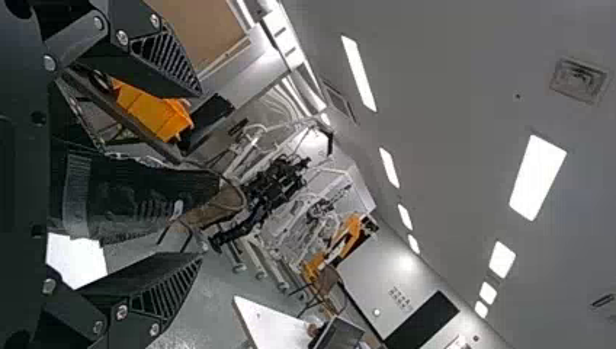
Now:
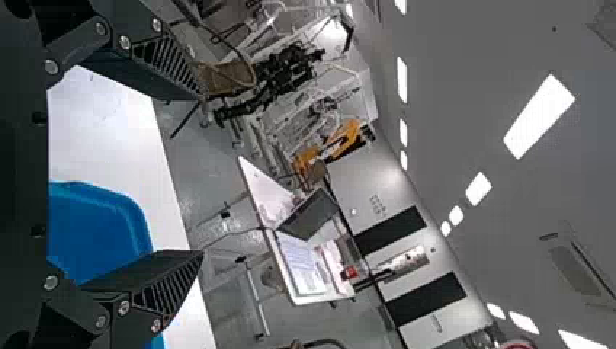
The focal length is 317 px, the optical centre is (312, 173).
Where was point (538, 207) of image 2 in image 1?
[575, 267]
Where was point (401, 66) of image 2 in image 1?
[385, 154]
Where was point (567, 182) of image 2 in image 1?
[596, 235]
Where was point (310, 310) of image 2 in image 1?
out of view
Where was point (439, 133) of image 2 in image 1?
[441, 210]
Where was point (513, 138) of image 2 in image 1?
[519, 201]
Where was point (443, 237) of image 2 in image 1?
[482, 320]
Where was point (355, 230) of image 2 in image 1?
[383, 333]
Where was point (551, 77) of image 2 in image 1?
[534, 138]
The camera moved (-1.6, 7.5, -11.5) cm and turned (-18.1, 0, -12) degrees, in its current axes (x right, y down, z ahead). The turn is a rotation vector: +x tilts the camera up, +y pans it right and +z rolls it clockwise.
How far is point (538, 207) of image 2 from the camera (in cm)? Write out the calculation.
Match in image 1: (575, 267)
Lens distortion: small
Corrected for the turn = (575, 267) rotated by (18.1, 0, 12) degrees = (544, 214)
Parallax in y = 214 − 207 = 7 px, too small to triangulate
Depth by eye ≈ 351.6 cm
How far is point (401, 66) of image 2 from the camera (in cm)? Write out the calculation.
Match in image 1: (385, 154)
Lens distortion: small
Corrected for the turn = (385, 154) rotated by (18.1, 0, 12) degrees = (403, 66)
Parallax in x = 403 − 401 = 2 px, too small to triangulate
Depth by eye ≈ 539.0 cm
